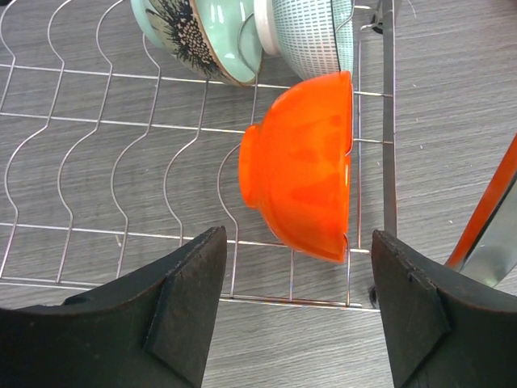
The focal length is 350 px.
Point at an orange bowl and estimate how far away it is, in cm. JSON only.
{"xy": [295, 159], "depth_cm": 17.1}
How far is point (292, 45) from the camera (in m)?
0.221
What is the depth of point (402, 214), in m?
0.292
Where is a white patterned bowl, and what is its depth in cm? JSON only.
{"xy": [297, 23], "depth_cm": 21.0}
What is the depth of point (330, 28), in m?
0.201
